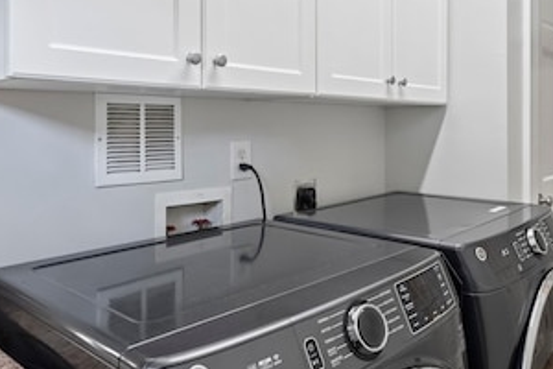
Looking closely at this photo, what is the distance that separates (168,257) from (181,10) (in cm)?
54

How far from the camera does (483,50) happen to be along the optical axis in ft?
5.95

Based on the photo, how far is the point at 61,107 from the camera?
134cm

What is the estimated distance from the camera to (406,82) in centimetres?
172

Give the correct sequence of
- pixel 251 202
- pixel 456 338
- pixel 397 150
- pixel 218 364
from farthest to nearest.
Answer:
pixel 397 150, pixel 251 202, pixel 456 338, pixel 218 364

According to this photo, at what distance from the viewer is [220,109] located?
1613 millimetres

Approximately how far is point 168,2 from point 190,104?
0.43m

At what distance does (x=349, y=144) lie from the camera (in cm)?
200

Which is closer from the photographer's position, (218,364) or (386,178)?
(218,364)

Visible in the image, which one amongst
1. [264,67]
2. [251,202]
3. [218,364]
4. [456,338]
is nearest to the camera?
[218,364]

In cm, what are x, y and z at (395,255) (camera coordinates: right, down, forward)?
(26, 15, 115)

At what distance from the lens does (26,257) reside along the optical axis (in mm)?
1329

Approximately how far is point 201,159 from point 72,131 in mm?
345

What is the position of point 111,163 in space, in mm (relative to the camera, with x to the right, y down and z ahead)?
(-384, -61, 1420)

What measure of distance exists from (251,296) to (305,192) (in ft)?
2.99

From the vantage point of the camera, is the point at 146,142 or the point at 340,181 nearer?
the point at 146,142

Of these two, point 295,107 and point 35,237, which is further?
point 295,107

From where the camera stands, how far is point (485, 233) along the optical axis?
1.30 meters

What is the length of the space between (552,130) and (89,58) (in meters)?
1.92

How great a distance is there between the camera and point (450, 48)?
1.91 metres

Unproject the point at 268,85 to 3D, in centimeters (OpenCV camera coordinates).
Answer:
(-1, -25, 134)

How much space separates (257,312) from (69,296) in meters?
0.37

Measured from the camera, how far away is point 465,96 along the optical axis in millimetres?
1883
